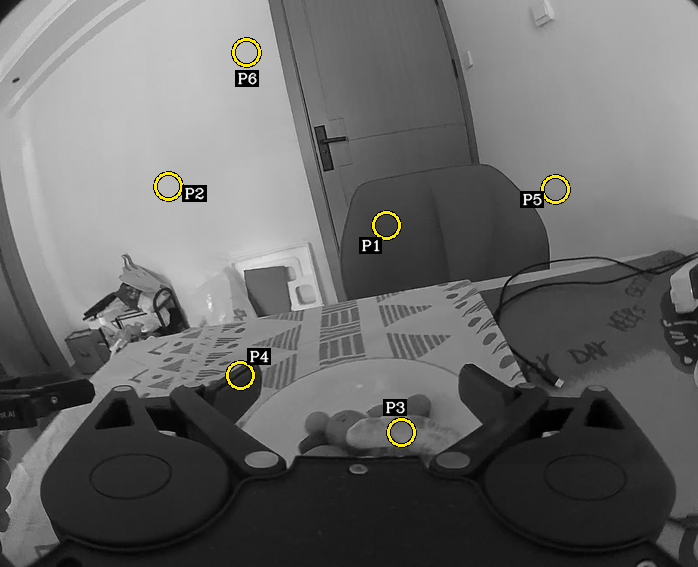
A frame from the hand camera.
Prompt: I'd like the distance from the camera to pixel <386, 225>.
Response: 0.712 m.

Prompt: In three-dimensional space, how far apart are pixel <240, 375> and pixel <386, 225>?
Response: 0.631 m.

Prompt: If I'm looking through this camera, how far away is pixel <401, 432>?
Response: 0.219 m.

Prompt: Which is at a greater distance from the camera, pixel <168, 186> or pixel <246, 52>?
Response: Pixel <168, 186>.

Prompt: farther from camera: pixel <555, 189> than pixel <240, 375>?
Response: Yep.

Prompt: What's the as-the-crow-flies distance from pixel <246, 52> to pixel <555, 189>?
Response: 1.587 m.

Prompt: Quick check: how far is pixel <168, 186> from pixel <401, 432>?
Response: 1.891 m.

